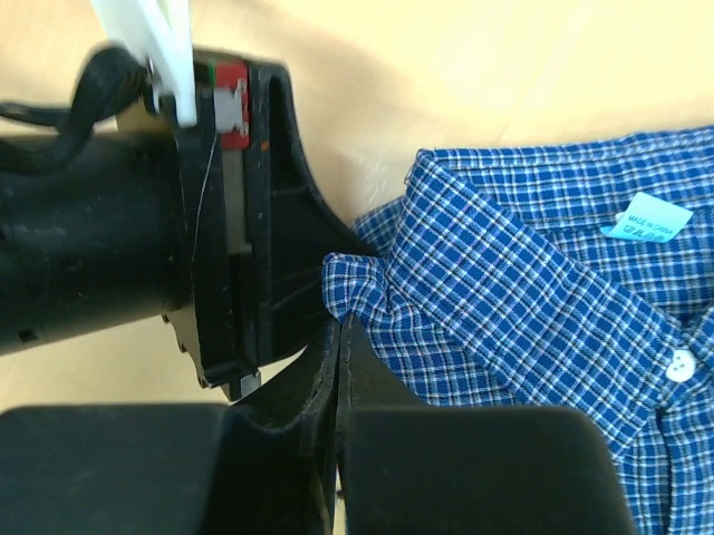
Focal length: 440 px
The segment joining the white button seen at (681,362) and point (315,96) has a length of 192 mm.
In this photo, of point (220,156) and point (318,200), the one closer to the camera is point (220,156).
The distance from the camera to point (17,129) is 214 mm.
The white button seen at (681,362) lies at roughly 165 mm from the camera.
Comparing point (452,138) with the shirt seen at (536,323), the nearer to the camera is the shirt seen at (536,323).
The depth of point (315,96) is 213 mm.
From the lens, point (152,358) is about 231 mm away.
